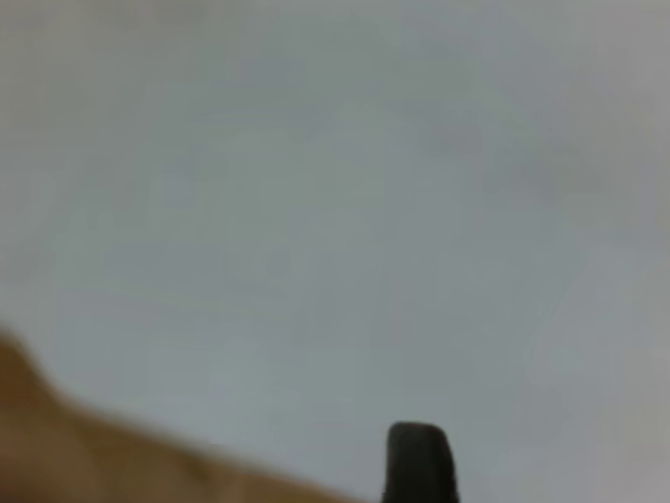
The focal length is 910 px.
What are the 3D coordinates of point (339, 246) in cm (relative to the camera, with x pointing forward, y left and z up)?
(52.5, -0.3, 0.3)

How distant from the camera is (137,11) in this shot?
55.9 centimetres

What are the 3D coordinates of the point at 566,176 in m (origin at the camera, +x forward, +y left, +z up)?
(0.546, -0.136, 0.044)

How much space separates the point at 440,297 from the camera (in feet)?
1.71

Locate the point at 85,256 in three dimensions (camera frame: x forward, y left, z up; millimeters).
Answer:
(515, 142, -3)

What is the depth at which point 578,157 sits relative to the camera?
21.66 inches

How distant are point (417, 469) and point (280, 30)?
0.48 metres

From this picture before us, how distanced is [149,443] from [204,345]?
5.9 cm

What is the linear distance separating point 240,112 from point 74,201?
110mm

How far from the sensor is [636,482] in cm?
49.6

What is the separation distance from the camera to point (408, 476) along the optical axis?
0.11 metres

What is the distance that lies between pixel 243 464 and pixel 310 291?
10.2cm

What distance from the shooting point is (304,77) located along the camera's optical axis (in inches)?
21.81

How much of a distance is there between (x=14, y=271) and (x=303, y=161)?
0.18m

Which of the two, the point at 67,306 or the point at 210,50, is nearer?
the point at 67,306

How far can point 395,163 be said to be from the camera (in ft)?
1.78

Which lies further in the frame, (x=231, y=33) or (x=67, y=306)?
(x=231, y=33)

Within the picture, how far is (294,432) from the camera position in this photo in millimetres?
492

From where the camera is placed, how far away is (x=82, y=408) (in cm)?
48.9

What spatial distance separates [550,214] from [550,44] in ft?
0.36
